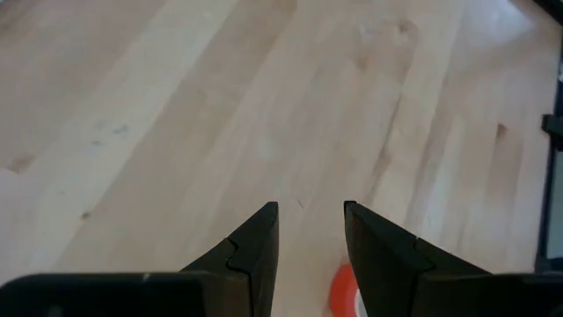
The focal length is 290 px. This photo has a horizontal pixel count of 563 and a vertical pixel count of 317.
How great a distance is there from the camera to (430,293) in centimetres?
5.4

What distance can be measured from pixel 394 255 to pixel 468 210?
0.951 ft

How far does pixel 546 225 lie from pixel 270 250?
16.24 inches

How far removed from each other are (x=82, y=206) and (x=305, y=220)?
16.0 cm

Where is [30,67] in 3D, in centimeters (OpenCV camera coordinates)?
(-17.3, -6.4, 19.2)

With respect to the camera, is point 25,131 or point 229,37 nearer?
point 25,131

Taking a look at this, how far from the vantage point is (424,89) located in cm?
31.5

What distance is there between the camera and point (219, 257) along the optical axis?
64 millimetres

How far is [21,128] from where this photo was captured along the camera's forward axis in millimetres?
183

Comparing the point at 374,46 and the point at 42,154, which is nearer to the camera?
the point at 42,154

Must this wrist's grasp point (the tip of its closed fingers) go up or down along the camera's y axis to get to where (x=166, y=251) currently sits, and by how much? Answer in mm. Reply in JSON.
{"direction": "down", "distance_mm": 43}

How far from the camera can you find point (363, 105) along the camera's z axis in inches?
11.10

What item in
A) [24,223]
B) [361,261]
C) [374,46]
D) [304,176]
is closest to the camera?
[361,261]

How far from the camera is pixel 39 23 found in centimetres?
20.0

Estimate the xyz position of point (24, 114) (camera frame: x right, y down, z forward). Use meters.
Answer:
(-0.171, -0.030, 0.185)

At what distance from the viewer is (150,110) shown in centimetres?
21.3

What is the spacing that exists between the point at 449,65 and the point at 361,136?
168mm

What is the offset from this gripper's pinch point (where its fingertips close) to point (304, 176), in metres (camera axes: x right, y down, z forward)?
(0.008, -0.006, 0.135)

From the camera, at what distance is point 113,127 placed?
0.662 ft

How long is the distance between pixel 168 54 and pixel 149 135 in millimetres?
69

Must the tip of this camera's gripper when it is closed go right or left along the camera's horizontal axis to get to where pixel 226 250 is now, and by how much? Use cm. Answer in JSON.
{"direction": "left", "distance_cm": 2.4}

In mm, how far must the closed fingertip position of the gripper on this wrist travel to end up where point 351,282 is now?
137

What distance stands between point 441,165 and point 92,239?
317 millimetres

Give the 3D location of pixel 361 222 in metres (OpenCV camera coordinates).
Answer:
(0.024, 0.019, 0.087)

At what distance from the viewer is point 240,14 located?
0.842 ft

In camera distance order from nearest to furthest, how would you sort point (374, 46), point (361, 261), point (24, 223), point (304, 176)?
point (361, 261) < point (24, 223) < point (304, 176) < point (374, 46)
